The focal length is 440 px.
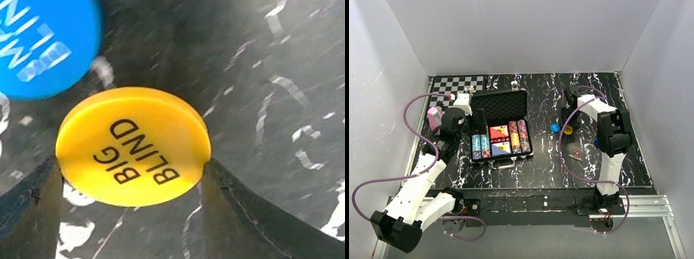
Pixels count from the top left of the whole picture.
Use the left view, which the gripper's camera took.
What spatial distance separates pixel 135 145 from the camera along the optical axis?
138 mm

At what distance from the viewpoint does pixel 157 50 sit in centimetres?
13.5

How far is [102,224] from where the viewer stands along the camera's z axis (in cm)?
19.2

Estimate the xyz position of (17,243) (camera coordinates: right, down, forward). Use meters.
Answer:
(-0.031, 0.023, 0.085)

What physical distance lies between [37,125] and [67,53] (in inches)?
1.50

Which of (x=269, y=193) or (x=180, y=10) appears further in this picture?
(x=269, y=193)

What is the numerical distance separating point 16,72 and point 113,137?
0.119 feet

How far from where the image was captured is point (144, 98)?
12.7cm

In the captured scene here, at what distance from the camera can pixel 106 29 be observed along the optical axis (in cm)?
12.9

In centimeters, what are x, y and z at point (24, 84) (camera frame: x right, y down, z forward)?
(-4.7, -1.4, 13.5)

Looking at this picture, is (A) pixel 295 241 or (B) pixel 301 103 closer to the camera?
(A) pixel 295 241

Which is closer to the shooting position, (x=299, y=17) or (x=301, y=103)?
(x=299, y=17)

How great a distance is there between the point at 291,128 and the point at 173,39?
0.055 meters

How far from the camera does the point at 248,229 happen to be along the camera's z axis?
8.8 cm

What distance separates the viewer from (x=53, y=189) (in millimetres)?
122

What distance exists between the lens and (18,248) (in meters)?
0.086

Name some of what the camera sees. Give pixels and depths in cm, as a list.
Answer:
- yellow button (133, 131): 13.4 cm
- blue button (11, 15): 11.9 cm

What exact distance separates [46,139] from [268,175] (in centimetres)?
8.6
